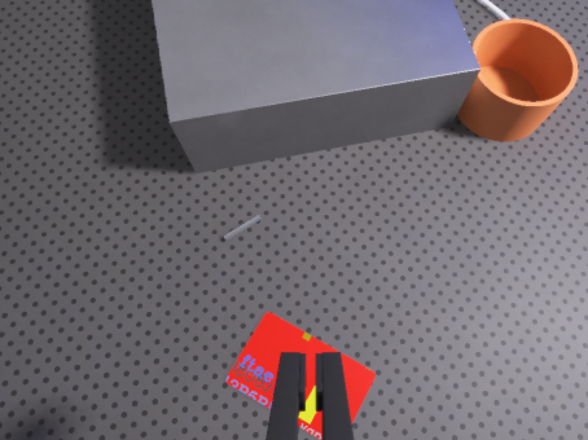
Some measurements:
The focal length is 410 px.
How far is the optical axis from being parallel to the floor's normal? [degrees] 23
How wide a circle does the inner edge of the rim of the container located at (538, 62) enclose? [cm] 7
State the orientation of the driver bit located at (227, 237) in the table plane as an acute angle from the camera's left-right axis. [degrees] 34
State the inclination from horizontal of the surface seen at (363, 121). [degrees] 90
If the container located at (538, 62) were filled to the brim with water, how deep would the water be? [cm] 4
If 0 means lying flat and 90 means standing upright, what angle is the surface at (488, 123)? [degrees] 88
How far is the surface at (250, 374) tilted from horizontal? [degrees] 0
